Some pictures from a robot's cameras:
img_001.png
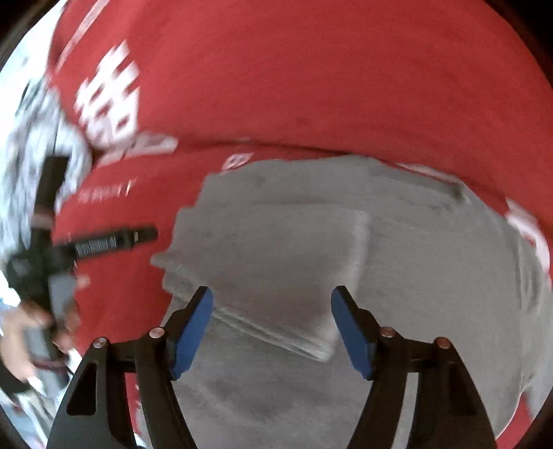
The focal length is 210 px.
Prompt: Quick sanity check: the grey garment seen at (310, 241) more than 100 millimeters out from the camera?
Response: yes

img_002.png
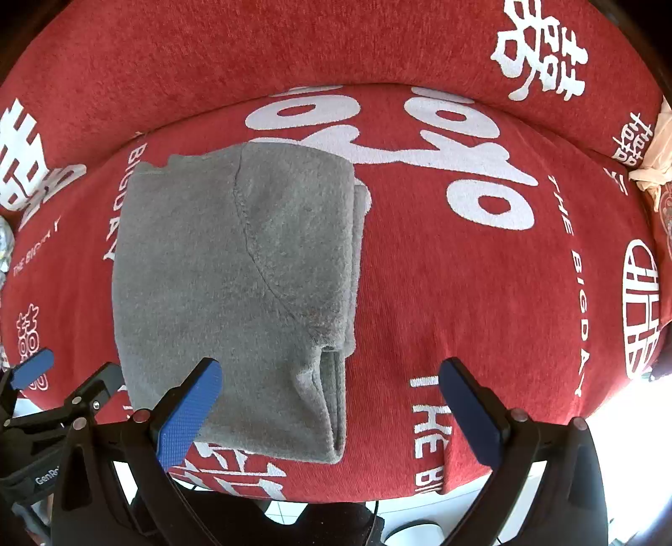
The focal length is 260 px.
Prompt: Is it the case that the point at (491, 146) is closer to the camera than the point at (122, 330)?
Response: no

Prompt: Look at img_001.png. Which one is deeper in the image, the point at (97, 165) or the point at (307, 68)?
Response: The farther one is the point at (97, 165).

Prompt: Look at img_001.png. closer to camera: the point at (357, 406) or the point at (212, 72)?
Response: I'd say the point at (357, 406).

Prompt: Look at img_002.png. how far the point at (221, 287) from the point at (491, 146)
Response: The distance is about 360 millimeters.

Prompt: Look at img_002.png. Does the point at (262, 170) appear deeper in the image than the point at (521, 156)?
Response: no

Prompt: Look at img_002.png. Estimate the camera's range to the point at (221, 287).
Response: Roughly 185 millimeters from the viewpoint.

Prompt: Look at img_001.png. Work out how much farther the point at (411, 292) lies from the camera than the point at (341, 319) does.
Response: It's 51 millimeters farther away.

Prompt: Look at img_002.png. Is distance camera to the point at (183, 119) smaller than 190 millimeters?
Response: no

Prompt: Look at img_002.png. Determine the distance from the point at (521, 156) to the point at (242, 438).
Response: I get 471 millimeters.

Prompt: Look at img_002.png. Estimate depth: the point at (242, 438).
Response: About 175 millimeters.

